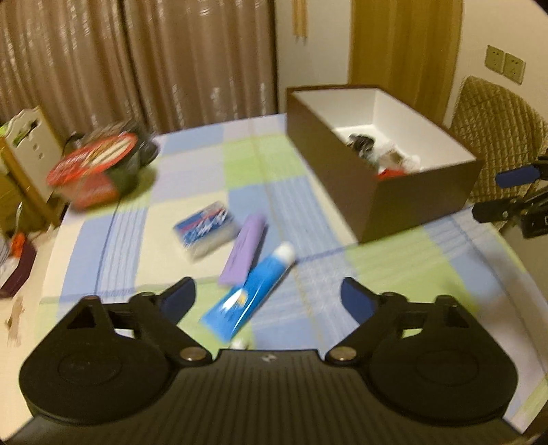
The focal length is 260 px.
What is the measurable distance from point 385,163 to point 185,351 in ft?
1.58

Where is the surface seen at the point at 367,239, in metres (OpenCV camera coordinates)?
(0.137, 0.029, 0.337)

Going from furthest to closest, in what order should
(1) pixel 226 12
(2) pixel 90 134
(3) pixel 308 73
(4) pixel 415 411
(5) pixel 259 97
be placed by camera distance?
1. (5) pixel 259 97
2. (1) pixel 226 12
3. (3) pixel 308 73
4. (2) pixel 90 134
5. (4) pixel 415 411

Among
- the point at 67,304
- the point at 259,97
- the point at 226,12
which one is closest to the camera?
the point at 67,304

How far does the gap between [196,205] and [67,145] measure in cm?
84.1

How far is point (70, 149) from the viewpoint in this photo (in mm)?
795

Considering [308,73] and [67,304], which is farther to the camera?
[308,73]

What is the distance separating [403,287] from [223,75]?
1423 millimetres

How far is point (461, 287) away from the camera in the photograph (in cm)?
27.4

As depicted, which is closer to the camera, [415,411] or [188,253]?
[415,411]

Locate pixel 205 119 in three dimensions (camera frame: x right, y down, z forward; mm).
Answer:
(-400, -618, 1485)

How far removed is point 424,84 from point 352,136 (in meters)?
0.55

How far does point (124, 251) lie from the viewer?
34.9cm

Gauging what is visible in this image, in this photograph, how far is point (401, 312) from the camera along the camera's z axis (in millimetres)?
76

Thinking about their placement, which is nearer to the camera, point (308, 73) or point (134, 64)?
point (308, 73)

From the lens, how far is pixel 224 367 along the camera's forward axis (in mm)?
55

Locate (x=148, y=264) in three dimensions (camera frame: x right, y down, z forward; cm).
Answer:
(-17.3, 6.6, 33.3)

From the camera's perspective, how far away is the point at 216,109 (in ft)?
4.74

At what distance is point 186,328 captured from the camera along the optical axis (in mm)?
267

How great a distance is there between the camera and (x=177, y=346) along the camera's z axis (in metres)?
0.06

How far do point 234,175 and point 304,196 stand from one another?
141 millimetres

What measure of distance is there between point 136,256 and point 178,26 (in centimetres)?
132.5

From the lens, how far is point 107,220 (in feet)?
1.31
